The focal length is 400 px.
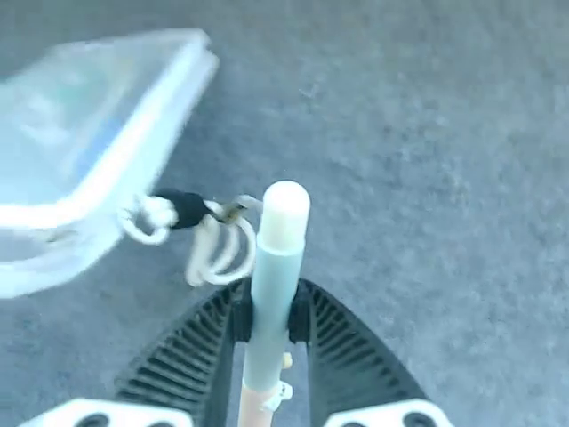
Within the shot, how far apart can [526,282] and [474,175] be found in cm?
7.3

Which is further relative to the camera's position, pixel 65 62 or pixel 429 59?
pixel 65 62

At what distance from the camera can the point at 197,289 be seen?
287 mm

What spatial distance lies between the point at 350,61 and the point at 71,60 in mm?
216

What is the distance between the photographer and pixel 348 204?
270 millimetres

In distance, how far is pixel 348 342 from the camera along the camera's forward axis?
99mm

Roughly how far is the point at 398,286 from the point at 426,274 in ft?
0.062

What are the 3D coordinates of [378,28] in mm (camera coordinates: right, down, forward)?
(56, -125, 271)

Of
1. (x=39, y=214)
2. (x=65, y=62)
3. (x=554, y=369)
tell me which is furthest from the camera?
(x=65, y=62)

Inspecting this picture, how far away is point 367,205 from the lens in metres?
0.268

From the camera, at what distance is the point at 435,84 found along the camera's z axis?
263 mm

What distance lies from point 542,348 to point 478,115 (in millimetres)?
149

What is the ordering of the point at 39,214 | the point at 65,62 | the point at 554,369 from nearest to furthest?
the point at 39,214 → the point at 554,369 → the point at 65,62

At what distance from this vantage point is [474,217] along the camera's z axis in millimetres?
254

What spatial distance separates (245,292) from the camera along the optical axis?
0.408 feet

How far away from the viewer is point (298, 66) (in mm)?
281

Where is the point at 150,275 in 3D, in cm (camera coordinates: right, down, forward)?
(-10.5, 4.5, 29.4)

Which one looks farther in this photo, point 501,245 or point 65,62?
point 65,62

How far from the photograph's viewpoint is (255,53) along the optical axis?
0.287m

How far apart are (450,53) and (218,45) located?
160 mm

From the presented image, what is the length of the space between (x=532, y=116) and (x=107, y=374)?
0.340 metres

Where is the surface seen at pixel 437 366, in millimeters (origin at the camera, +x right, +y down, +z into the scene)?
(91, 97, 255)

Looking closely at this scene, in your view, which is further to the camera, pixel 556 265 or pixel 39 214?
pixel 556 265
